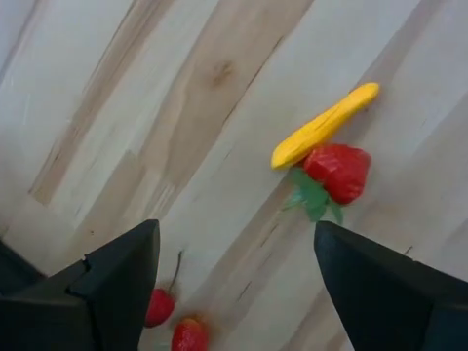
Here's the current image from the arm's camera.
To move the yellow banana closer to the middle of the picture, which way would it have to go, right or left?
left
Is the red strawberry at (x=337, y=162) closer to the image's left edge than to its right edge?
no
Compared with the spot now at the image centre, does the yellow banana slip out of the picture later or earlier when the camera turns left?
earlier
